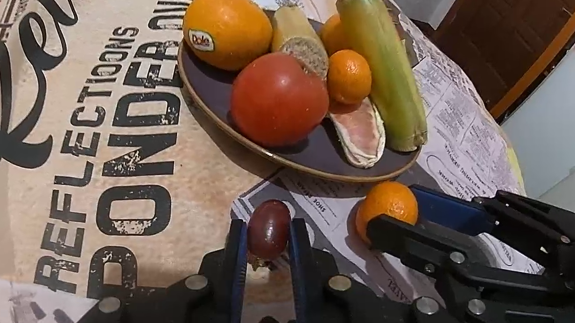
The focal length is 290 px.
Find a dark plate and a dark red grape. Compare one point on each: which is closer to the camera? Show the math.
Dark plate: pixel (223, 125), depth ≈ 14.6 cm
Dark red grape: pixel (268, 235), depth ≈ 11.7 cm
Comparison: 11.7 < 14.6
Closer to the camera: dark red grape
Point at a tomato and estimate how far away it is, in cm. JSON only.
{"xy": [279, 98], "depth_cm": 12.8}
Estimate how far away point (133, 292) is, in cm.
10.9
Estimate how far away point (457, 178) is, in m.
0.215
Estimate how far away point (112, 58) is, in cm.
18.0
